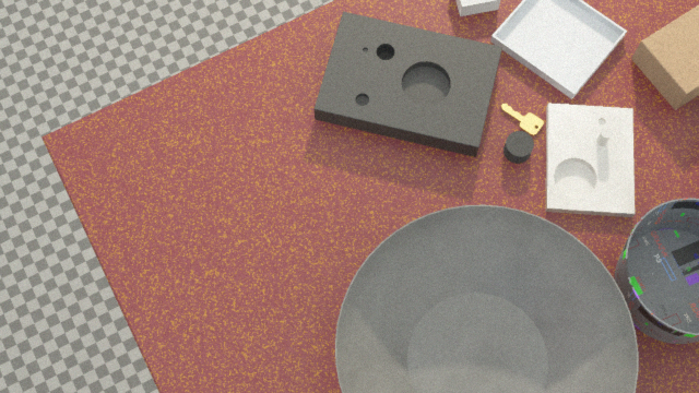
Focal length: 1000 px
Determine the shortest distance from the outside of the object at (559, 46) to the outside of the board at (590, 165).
~10 millimeters
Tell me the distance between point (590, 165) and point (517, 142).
~73 millimeters
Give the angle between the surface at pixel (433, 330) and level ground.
~0 degrees
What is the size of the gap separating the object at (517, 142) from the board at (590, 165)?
~15 millimeters
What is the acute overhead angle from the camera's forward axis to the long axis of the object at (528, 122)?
~51 degrees
